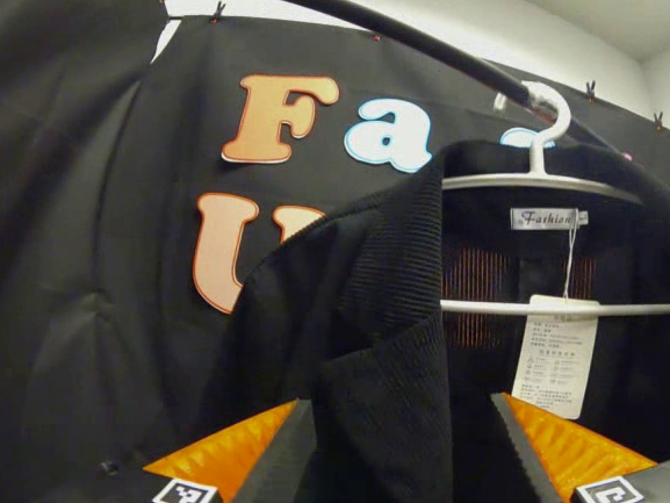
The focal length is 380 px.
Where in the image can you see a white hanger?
[542,182]

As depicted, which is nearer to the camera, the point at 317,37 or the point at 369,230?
the point at 369,230

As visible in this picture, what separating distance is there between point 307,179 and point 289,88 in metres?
0.315

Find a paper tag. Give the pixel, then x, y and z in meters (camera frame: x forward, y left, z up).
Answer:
(555,363), at (0.193, -0.134, -0.082)

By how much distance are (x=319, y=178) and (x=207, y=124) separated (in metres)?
0.372

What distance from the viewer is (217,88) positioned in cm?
93.6

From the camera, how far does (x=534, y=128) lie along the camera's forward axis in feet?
2.954

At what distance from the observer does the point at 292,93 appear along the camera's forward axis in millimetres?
930

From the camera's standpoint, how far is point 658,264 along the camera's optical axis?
0.165 meters

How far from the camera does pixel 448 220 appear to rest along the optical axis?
241 mm

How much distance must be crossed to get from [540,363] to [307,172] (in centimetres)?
77.3

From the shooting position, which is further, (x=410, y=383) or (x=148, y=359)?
(x=148, y=359)

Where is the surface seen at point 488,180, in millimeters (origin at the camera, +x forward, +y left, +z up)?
(229, -102, 54)

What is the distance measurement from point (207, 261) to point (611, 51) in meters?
2.584

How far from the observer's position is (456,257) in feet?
0.772

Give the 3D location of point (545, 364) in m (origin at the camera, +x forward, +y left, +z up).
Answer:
(0.195, -0.127, -0.083)

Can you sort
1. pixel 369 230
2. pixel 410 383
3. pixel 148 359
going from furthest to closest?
1. pixel 148 359
2. pixel 369 230
3. pixel 410 383

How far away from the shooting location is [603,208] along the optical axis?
7.80 inches

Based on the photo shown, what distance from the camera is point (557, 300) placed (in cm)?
20.0
